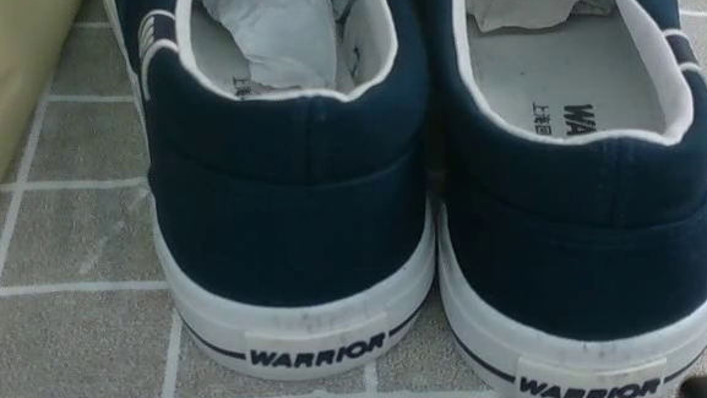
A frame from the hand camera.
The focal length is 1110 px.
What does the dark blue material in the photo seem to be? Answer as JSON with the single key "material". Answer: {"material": "fabric"}
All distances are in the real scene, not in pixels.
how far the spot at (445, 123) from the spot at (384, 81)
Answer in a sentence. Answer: The Euclidean distance from the spot at (445, 123) to the spot at (384, 81) measures 0.9 in.
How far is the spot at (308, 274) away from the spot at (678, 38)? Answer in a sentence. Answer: The spot at (308, 274) and the spot at (678, 38) sit about 4.2 in from each other.
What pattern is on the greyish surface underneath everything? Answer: It has a grid of white lines.
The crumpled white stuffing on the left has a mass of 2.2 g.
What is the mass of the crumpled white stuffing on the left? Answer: Its mass is 2.2 g.
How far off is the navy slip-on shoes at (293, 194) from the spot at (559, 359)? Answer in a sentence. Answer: Measured point to point, the spot at (559, 359) and the navy slip-on shoes at (293, 194) are 2.8 in apart.
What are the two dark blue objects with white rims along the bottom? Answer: They are a pair of shoes.
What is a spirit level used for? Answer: A spirit level is used to check whether a surface is perfectly horizontal or vertical.
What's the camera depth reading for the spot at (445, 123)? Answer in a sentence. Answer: Looking through the camera, the spot at (445, 123) is about 10.0 in away.
